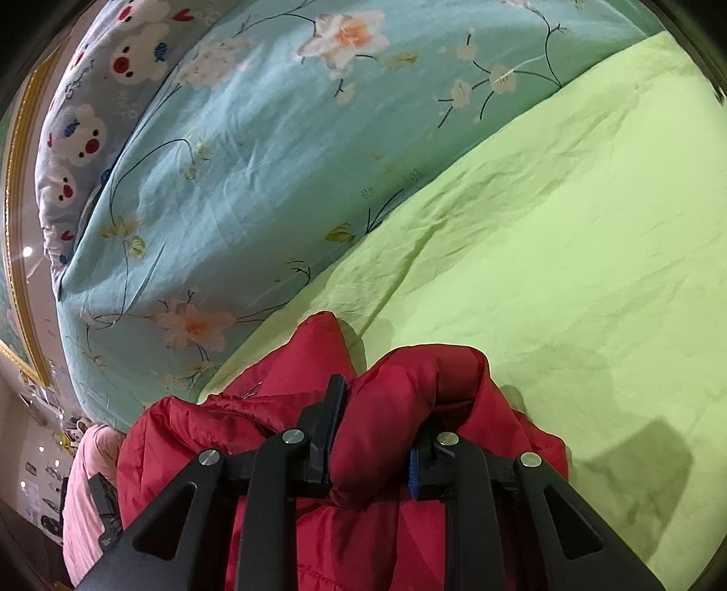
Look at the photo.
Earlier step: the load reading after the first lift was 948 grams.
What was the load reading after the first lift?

948 grams

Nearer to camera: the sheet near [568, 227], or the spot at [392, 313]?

sheet near [568, 227]

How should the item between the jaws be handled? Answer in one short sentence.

Grip the cloth firmly but gently and move it slowly so it doesn't snag or bunch up.

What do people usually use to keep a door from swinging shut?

A doorstop

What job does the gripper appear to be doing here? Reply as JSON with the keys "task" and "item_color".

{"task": "handling or folding a piece of fabric", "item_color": "red"}

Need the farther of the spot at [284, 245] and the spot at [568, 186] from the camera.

spot at [284, 245]

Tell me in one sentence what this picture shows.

A black two-jaw gripper holds red fabric over a pale green surface, with a light blue floral cloth and a white cartoon-print cloth behind it.

